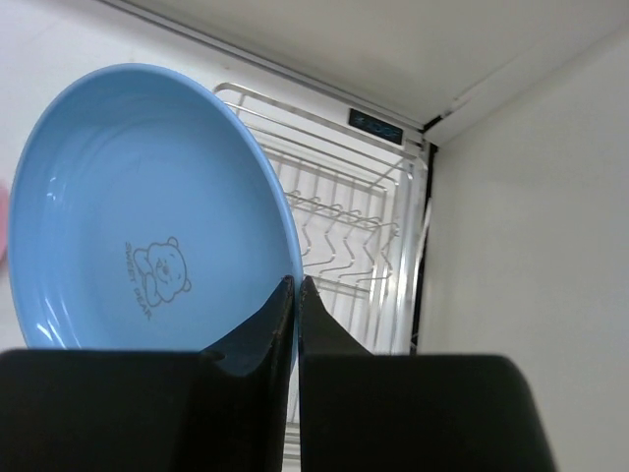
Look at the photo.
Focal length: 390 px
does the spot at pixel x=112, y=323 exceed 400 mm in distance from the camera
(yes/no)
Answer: No.
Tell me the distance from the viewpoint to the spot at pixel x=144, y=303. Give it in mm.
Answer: 209 mm.
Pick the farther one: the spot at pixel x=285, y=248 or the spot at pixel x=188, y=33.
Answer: The spot at pixel x=188, y=33.
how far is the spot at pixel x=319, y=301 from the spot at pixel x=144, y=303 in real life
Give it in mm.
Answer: 135 mm.
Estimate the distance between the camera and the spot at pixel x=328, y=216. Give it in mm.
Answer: 595 mm.
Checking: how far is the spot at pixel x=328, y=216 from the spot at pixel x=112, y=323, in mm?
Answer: 410 mm.
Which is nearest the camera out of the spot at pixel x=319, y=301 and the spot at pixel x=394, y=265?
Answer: The spot at pixel x=319, y=301.
